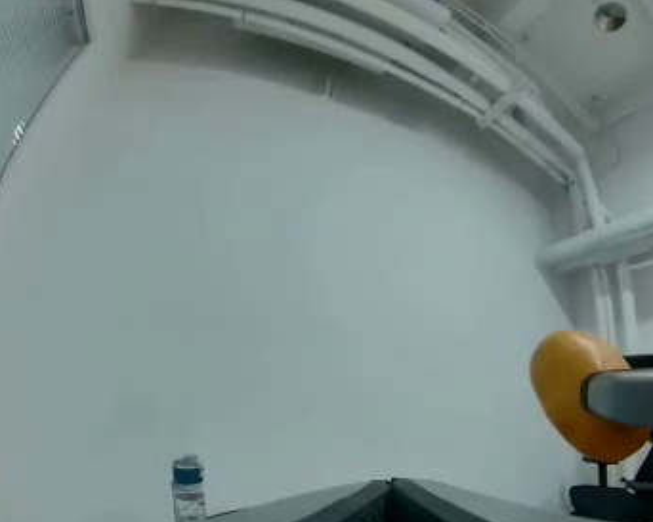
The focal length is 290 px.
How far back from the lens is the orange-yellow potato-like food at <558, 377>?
I'd estimate 0.12 meters.
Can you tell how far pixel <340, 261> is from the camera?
1.31 meters.
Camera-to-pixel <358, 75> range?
Approximately 1.90 meters.
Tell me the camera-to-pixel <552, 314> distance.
1.71 meters, roughly.
